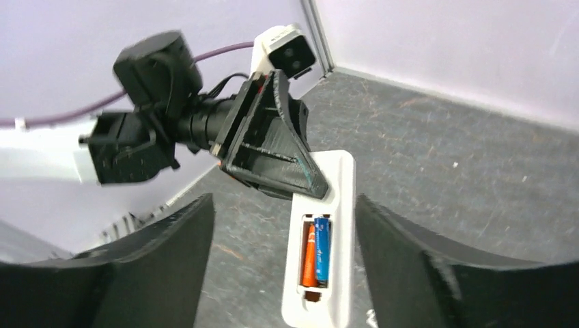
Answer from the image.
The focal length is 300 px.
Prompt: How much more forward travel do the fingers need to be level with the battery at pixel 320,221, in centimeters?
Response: 2.0cm.

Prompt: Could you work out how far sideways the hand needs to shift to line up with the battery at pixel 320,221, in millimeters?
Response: 25mm to the right.

